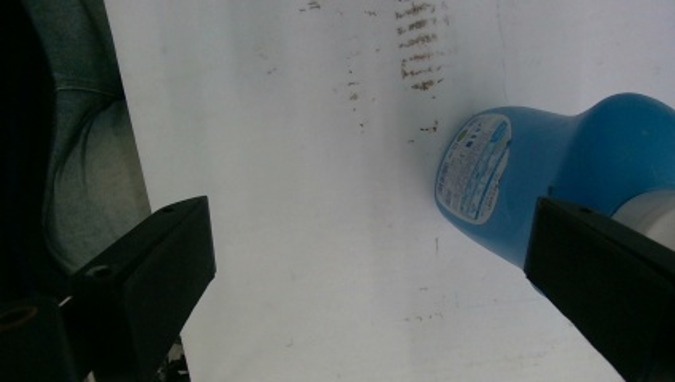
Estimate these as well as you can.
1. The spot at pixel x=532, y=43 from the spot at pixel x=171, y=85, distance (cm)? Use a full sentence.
From the spot at pixel x=532, y=43 to the spot at pixel x=171, y=85 it is 28.2 cm.
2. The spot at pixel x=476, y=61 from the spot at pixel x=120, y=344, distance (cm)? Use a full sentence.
From the spot at pixel x=476, y=61 to the spot at pixel x=120, y=344 it is 27.8 cm.
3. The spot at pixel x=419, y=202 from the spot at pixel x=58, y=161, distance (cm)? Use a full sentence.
From the spot at pixel x=419, y=202 to the spot at pixel x=58, y=161 it is 38.2 cm.
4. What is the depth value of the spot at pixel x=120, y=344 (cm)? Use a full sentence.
The range from the camera to the spot at pixel x=120, y=344 is 6.3 cm.
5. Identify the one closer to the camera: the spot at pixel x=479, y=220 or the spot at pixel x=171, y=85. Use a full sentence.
Weighing the spot at pixel x=479, y=220 against the spot at pixel x=171, y=85 for camera distance, the nearer is the spot at pixel x=479, y=220.
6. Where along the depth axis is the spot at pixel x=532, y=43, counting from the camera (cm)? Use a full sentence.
By my estimate, the spot at pixel x=532, y=43 is 25.9 cm from the camera.
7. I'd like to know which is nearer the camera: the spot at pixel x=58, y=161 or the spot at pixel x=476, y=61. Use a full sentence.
From the camera's viewpoint, the closer of the spot at pixel x=58, y=161 and the spot at pixel x=476, y=61 is the spot at pixel x=476, y=61.
